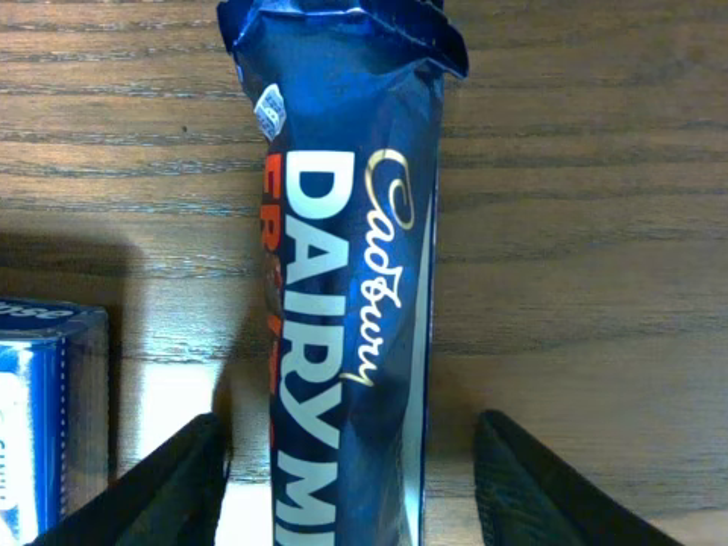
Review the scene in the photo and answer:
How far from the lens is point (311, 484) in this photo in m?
0.068

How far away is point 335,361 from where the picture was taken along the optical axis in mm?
67

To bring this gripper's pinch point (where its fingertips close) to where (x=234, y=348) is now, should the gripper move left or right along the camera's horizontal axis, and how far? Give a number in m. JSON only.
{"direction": "left", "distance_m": 0.021}

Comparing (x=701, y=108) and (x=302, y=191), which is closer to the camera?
(x=302, y=191)

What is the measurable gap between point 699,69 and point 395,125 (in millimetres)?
63

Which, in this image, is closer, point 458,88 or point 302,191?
point 302,191

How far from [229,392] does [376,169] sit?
0.185ft

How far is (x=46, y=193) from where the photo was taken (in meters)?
0.090

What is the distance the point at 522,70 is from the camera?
89 millimetres

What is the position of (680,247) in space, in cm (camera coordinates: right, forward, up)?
(5.9, 9.4, 0.5)

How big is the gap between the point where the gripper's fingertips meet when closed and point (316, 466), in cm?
2.8

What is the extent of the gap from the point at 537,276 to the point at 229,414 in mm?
66

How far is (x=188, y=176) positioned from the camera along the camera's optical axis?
0.297 feet

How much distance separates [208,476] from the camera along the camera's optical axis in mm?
87

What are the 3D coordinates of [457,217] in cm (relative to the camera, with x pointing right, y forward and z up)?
(1.7, 9.3, 1.0)

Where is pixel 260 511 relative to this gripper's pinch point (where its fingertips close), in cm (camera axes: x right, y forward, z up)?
(-1.7, 0.6, -1.5)

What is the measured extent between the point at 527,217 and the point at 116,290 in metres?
0.080

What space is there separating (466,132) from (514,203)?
1.6 centimetres

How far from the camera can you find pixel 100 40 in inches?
3.41

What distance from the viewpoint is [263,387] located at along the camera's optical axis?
9.7cm

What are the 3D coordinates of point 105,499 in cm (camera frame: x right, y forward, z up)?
(-3.4, 6.3, -3.0)

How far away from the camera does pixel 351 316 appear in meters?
0.067

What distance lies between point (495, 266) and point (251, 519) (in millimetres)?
72

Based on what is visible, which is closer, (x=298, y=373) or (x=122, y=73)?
(x=298, y=373)
